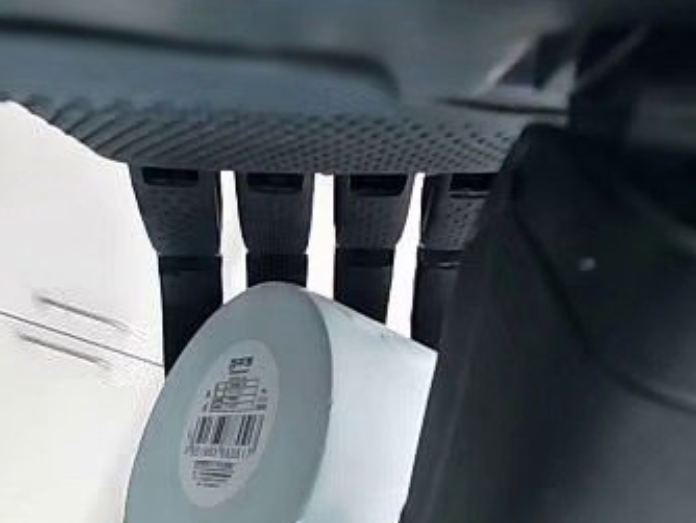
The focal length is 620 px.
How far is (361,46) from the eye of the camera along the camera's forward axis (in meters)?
0.053

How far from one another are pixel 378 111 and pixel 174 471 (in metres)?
0.079

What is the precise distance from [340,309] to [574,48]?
0.216 ft

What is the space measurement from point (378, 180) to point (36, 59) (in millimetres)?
79

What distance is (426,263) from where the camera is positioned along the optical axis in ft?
0.470

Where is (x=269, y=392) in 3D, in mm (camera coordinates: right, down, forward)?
(-13, 23, 105)

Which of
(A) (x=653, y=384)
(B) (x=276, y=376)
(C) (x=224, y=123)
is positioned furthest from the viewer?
(B) (x=276, y=376)

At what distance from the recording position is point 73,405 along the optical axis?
833 millimetres

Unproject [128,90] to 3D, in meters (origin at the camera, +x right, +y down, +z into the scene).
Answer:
(-0.021, -0.016, 0.062)

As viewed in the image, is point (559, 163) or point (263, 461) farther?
point (263, 461)

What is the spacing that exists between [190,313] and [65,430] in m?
0.784

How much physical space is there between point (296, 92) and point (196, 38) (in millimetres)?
11

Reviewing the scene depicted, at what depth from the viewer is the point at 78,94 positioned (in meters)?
0.064

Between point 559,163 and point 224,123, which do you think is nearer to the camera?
point 559,163

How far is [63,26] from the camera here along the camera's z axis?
5.1 cm

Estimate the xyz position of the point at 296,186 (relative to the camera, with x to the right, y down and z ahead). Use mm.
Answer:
(-10, -15, 132)

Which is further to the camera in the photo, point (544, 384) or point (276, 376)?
point (276, 376)

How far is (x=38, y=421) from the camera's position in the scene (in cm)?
81.7

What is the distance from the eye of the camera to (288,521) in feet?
0.281

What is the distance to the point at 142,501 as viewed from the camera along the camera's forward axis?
0.118 meters

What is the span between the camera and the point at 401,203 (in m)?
0.133

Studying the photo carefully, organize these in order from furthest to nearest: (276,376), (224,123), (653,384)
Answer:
(276,376) > (224,123) > (653,384)

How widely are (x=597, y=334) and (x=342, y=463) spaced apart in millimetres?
55
